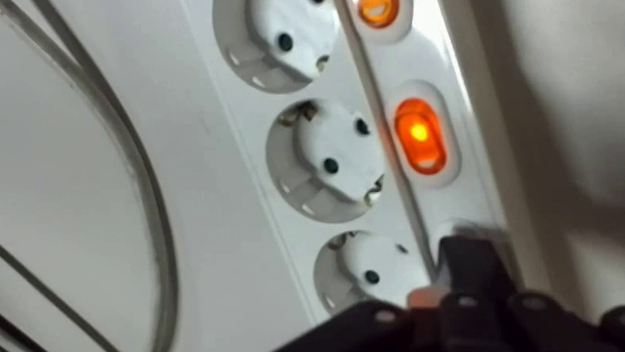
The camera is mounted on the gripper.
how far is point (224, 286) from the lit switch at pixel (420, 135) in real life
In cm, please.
My estimate is 14.2 centimeters.

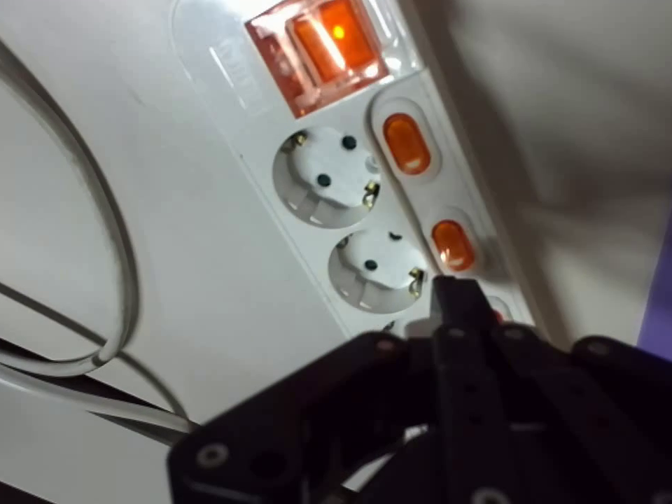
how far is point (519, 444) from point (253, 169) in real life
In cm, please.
My estimate is 13.4 centimeters.

